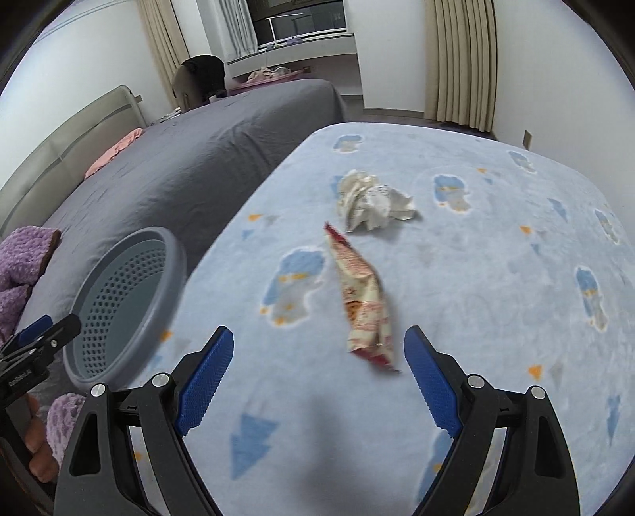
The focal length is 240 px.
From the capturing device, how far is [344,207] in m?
0.243

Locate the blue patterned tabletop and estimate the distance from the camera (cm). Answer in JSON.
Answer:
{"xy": [497, 278], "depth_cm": 18.6}

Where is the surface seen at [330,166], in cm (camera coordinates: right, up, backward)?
(1.7, 15.7, -34.6)

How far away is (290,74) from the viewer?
173.3cm

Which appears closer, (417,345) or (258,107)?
(417,345)

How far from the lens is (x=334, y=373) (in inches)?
6.56

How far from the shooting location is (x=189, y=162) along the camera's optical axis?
49.2 centimetres

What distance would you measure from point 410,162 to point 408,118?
170.9 centimetres

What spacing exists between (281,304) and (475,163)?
0.367 metres

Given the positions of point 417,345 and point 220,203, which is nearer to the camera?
point 417,345

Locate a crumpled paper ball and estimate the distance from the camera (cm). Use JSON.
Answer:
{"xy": [372, 198], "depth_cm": 22.0}

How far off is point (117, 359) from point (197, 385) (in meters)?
0.194

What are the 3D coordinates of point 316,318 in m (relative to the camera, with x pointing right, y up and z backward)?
(-0.002, -0.039, -0.198)

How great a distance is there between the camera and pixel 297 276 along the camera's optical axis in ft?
0.747

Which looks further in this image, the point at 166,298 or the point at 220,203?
the point at 220,203

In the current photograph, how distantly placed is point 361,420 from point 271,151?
0.764 meters

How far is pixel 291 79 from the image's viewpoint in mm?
1768

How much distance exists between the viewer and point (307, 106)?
81.2 cm

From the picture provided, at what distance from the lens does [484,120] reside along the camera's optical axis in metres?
1.197
